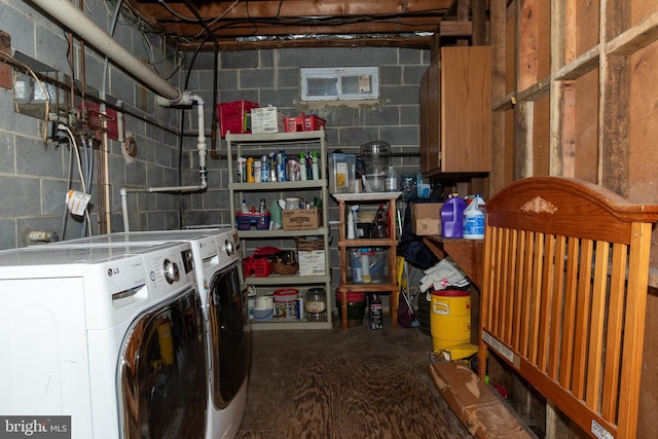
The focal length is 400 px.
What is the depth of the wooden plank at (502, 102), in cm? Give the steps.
Edges: (492, 110), (516, 98)
True size ≈ 14.1 cm
Size in the image = √((516 − 492)² + (110 − 98)²) = 27 px
Depth = focal length × true size / size in the image = 400 × 14.1 / 27 = 208.9 cm
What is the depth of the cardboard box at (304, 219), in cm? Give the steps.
Edges: (282, 220), (321, 218)
True size ≈ 31.3 cm
Size in the image = √((321 − 282)² + (220 − 218)²) = 39 px
Depth = focal length × true size / size in the image = 400 × 31.3 / 39 = 321.0 cm
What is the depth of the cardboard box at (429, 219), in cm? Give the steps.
Edges: (426, 202), (426, 236)
True size ≈ 23.4 cm
Size in the image = 236 − 202 = 34 px
Depth = focal length × true size / size in the image = 400 × 23.4 / 34 = 275.3 cm
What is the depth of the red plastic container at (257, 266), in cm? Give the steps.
Edges: (242, 266), (272, 266)
True size ≈ 24.6 cm
Size in the image = 272 − 242 = 30 px
Depth = focal length × true size / size in the image = 400 × 24.6 / 30 = 328.0 cm
